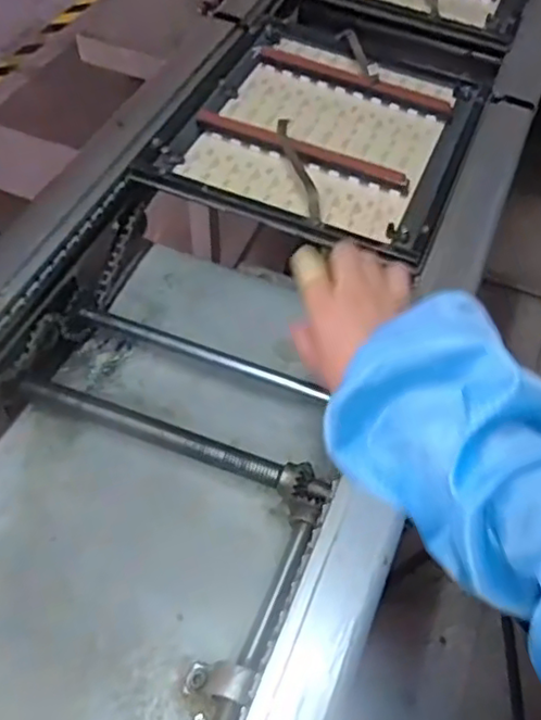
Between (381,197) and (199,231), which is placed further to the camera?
(199,231)

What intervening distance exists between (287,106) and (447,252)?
0.804 feet

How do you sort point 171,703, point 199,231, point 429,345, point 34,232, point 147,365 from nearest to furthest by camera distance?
1. point 429,345
2. point 171,703
3. point 34,232
4. point 147,365
5. point 199,231

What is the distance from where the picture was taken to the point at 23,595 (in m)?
0.506

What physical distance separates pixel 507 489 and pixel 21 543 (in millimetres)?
367

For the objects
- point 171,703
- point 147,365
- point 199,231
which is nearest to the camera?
point 171,703

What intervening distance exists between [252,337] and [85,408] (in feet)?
0.575

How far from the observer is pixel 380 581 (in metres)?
0.407

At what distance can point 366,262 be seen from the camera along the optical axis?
484mm

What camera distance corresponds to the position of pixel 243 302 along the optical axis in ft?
2.212

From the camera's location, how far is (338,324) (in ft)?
1.548

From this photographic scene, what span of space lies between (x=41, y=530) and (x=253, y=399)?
8.23 inches

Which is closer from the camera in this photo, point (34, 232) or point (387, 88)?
point (34, 232)

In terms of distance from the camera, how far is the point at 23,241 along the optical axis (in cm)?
57.0

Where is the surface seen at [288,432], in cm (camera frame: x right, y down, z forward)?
(1.7, 6.6, 60.2)

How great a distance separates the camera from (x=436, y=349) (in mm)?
401

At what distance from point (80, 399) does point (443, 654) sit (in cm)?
82.7

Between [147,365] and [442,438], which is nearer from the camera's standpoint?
[442,438]

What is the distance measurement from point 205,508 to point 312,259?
221mm

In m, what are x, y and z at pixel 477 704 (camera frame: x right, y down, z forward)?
(0.343, 0.571, 1.068)

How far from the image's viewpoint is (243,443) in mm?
595

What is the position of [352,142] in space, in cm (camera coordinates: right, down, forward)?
(8.1, -21.1, 66.9)

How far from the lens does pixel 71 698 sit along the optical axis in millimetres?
466
